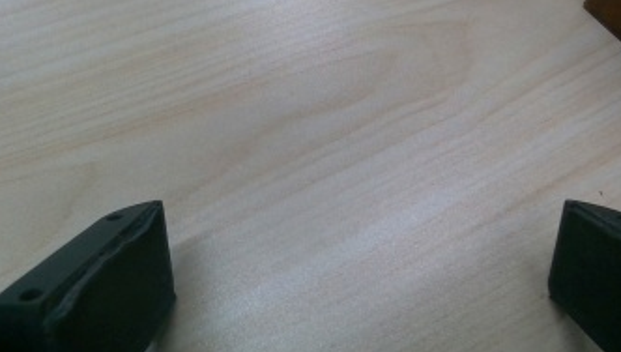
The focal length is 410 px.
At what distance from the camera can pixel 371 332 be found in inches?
3.69

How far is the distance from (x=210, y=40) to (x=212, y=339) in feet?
0.320

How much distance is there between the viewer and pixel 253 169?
0.116 m

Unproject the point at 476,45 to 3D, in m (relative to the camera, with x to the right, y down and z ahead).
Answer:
(0.056, -0.044, 0.137)

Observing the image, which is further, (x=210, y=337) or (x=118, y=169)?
(x=118, y=169)

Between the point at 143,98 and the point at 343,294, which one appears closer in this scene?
the point at 343,294

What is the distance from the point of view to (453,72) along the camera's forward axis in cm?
13.2

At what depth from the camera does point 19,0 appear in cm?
15.2

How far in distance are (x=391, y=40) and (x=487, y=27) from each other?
34 mm

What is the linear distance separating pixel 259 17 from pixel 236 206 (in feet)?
0.241

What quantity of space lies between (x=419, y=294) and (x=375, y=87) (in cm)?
6.6

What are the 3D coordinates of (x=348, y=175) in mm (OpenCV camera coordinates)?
(11, 0, 114)

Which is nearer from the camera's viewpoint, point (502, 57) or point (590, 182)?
point (590, 182)

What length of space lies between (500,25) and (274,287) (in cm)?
11.8

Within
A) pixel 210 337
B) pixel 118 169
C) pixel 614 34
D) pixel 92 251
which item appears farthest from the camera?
pixel 614 34

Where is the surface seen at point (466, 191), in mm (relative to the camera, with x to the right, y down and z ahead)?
(43, 4, 111)

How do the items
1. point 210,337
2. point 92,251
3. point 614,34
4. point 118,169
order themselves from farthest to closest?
point 614,34 > point 118,169 > point 210,337 > point 92,251

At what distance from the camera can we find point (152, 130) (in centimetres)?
12.4

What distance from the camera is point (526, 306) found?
3.76 inches

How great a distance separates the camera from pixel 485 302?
3.79 inches

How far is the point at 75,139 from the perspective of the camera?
12.2 centimetres

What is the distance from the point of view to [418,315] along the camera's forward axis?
0.313ft

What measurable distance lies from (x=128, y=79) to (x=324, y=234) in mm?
83
